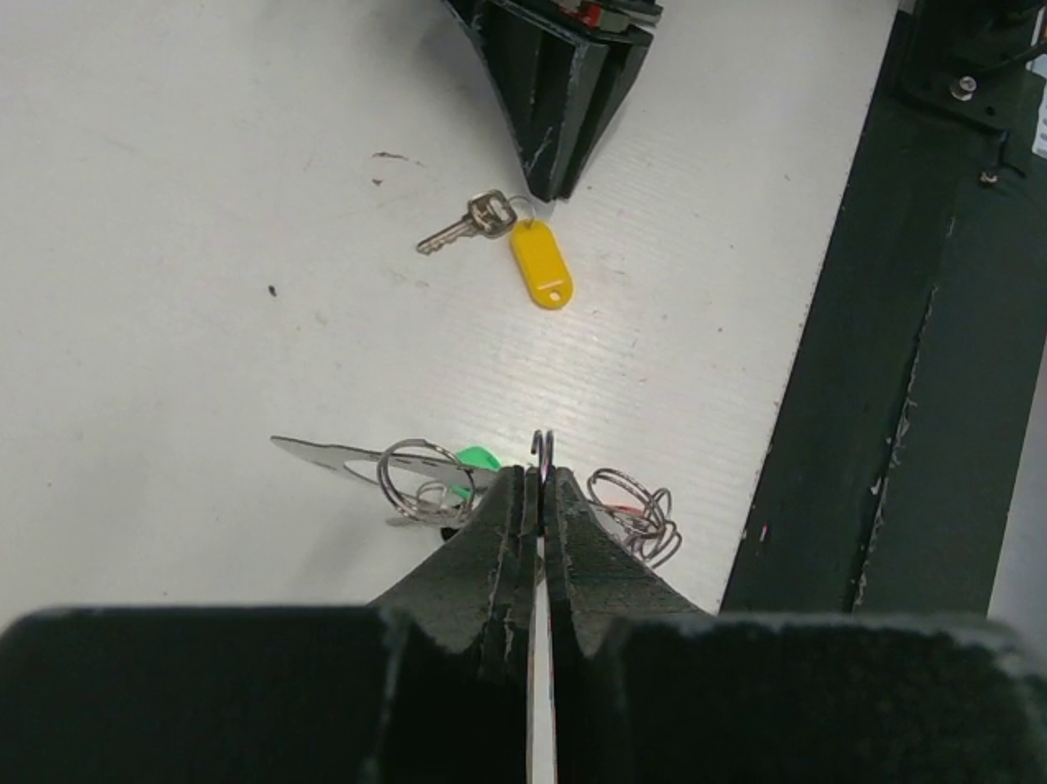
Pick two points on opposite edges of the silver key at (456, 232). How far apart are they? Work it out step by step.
True size: about 5.2 cm
Endpoints: (420, 250), (509, 206)
Size in pixels = sqrt((509 - 420)^2 + (250 - 206)^2) = 99 px
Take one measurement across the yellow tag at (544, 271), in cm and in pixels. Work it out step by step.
True size: about 4.9 cm
Endpoints: (523, 220), (559, 307)
Size in pixels = sqrt((559 - 523)^2 + (307 - 220)^2) = 94 px
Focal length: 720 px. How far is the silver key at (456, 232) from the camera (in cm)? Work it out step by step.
Distance from the camera = focal length * true size / size in pixels = 720 * 5.2 / 99 = 37.8 cm
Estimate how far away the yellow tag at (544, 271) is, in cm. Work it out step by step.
Distance from the camera = focal length * true size / size in pixels = 720 * 4.9 / 94 = 37.5 cm
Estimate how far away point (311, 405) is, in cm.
34.0
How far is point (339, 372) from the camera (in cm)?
34.4
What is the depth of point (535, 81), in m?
0.33
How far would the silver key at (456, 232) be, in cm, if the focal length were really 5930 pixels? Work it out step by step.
Distance from the camera = focal length * true size / size in pixels = 5930 * 5.2 / 99 = 311.5 cm
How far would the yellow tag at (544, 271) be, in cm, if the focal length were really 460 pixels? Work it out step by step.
Distance from the camera = focal length * true size / size in pixels = 460 * 4.9 / 94 = 24.0 cm
